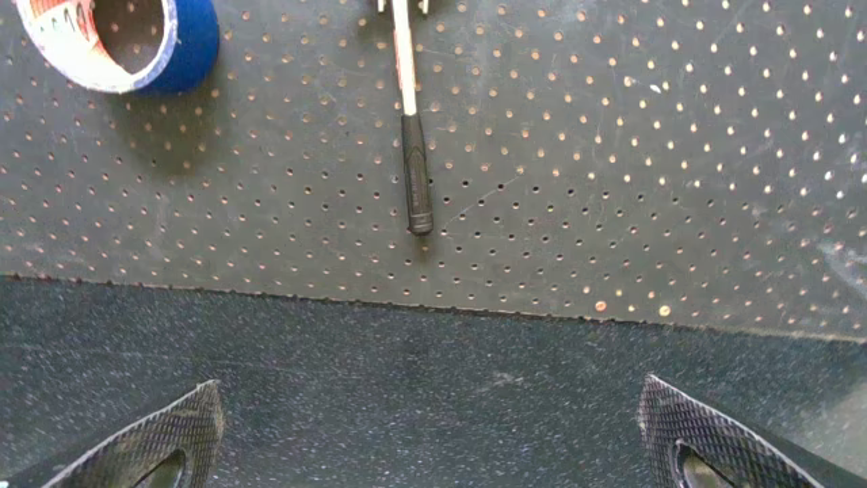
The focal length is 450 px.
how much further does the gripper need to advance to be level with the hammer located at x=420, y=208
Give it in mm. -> The fingertips would come level with the hammer located at x=420, y=208 after a forward move of 228 millimetres.
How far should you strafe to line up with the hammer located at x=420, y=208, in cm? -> Taken left-right from the claw, the hammer located at x=420, y=208 is located 1.2 centimetres to the left.
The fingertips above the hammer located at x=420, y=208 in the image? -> No.
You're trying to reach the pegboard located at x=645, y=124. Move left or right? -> With the gripper as reference, the pegboard located at x=645, y=124 sits to the right.
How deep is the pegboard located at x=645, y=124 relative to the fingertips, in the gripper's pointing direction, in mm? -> Depth-wise, along the approach, the pegboard located at x=645, y=124 lies in front of the fingers by 236 millimetres.
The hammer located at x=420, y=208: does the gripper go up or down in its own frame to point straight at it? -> To aim directly at the hammer located at x=420, y=208, the end effector must shift, in its own frame, down.
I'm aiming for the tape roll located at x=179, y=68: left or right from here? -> In the photo, the tape roll located at x=179, y=68 is found to the left of the gripper.
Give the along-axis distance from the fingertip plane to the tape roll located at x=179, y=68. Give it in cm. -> The remaining forward travel before the fingers are even with the tape roll located at x=179, y=68 is 21.3 centimetres.
